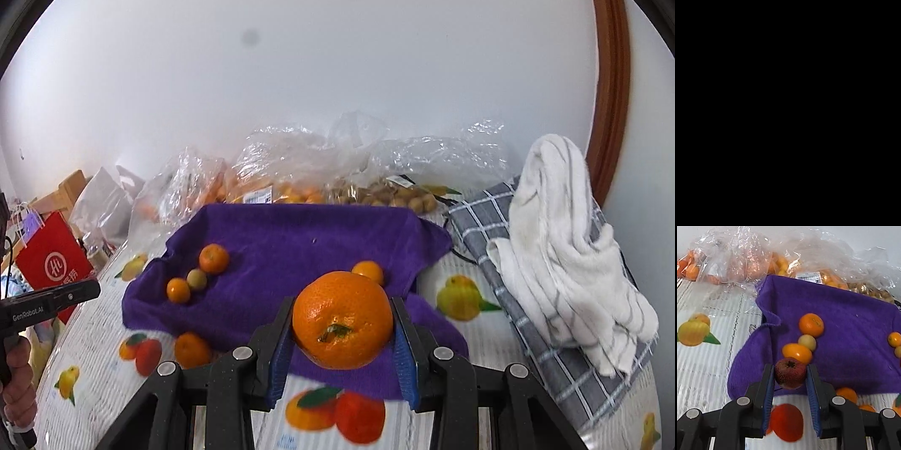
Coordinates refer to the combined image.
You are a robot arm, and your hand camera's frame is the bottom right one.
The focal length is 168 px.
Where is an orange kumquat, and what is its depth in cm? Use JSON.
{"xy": [796, 353], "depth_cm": 22.3}
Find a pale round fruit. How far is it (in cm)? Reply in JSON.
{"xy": [807, 342], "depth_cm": 24.1}
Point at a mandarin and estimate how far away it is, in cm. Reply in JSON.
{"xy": [811, 324], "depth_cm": 26.0}
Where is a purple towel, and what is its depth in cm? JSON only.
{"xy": [847, 312], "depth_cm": 34.9}
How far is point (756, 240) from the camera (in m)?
0.319
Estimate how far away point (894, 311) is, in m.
0.364
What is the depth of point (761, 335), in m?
0.218
